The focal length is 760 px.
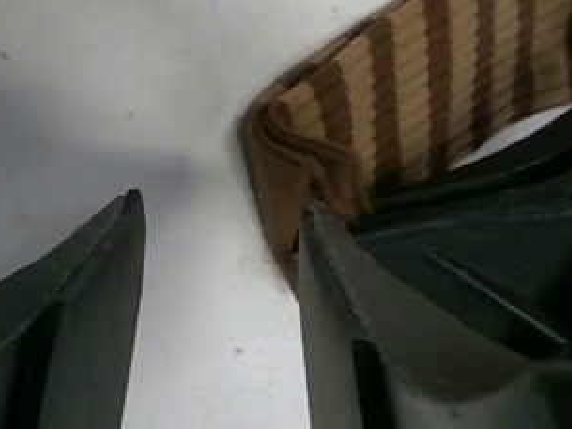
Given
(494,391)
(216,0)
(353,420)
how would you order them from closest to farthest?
(494,391), (353,420), (216,0)

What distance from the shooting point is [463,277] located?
21.7 centimetres

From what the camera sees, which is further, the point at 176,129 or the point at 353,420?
the point at 176,129

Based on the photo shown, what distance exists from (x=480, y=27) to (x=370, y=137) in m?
0.057

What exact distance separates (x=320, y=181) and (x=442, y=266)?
0.045 m

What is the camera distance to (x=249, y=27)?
178mm

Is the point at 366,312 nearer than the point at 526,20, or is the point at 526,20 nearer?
the point at 366,312

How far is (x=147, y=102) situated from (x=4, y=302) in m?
0.083

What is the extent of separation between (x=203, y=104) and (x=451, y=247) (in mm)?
82

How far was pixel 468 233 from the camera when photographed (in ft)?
0.694

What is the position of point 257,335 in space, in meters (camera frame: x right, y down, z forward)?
(-0.009, 0.037, 0.241)

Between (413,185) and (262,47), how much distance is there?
69mm

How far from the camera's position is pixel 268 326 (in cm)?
24.3

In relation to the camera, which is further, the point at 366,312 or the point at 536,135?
the point at 536,135

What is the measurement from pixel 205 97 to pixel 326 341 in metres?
0.093

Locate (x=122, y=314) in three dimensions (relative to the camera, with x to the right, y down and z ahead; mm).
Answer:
(-27, 16, 126)

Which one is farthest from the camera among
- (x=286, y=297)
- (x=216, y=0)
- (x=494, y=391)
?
(x=286, y=297)

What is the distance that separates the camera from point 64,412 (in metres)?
0.089

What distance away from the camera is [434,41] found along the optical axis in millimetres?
226

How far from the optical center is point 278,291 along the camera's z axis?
0.781 feet

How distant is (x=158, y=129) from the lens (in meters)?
0.172

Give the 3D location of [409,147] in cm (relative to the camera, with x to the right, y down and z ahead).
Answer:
(3.9, -2.2, 24.0)

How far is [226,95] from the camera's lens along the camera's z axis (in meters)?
0.183
